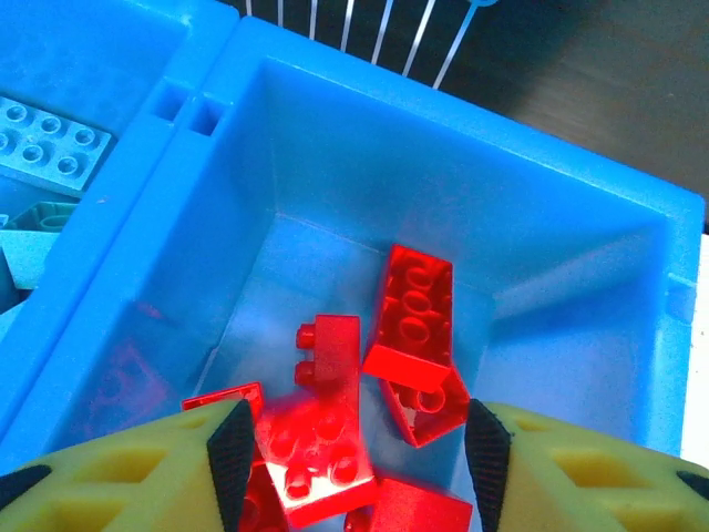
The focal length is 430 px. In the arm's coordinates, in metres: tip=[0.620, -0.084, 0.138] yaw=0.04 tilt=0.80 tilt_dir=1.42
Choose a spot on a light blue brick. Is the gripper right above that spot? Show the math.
Light blue brick: pixel (44, 139)
Where the gripper would land: (326, 414)
Offset right in the image ≈ -0.133 m
Offset up in the image ≈ 0.121 m
Image right, in the arm's axes = (cos(yaw), sin(yaw)) = (cos(0.04), sin(0.04)) = (0.999, 0.040)
Image up, in the arm's axes = (-sin(yaw), cos(yaw)) = (-0.040, 0.999)
Move = offset right × image right + offset up × image up = -0.133 × (0.999, 0.040) + 0.121 × (-0.040, 0.999) = (-0.138, 0.116) m
Goal = tip + move = (0.620, -0.084) + (-0.138, 0.116) = (0.482, 0.032) m
Distance to move = √((-0.138)² + 0.116²) = 0.180 m
Lined up (within 0.02 m)? 0.180 ≥ 0.02, so no
